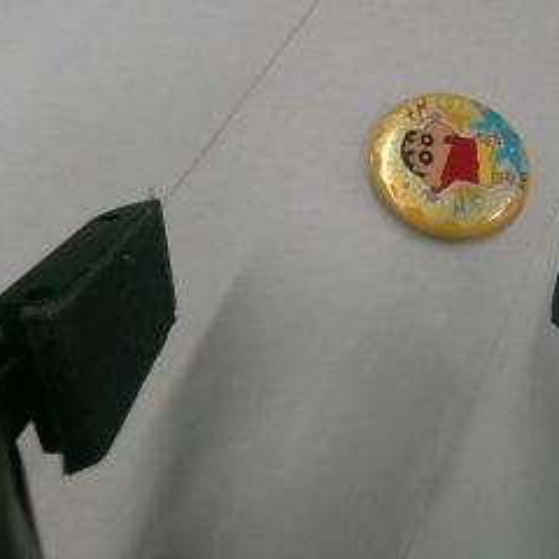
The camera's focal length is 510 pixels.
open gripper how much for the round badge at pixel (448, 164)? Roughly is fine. about 4 cm
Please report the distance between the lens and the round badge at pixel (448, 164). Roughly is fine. about 13 cm
